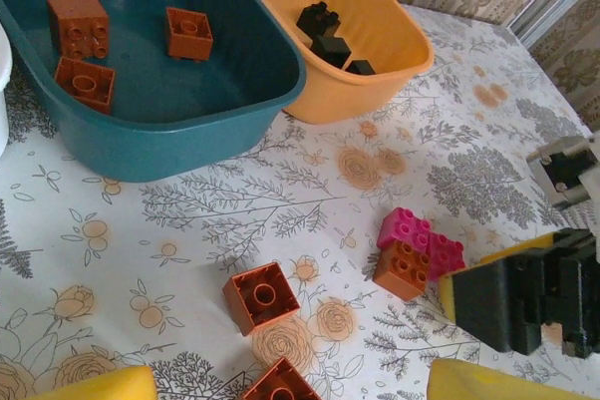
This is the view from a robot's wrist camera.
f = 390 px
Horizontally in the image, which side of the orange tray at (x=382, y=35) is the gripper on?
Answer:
left
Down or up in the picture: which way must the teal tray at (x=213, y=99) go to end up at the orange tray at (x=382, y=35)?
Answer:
up
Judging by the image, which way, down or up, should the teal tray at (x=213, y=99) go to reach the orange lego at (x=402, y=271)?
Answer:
down
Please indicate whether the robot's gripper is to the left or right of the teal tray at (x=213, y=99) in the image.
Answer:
right
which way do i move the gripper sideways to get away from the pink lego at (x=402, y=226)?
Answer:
left
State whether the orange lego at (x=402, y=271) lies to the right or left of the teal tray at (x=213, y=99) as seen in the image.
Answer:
right
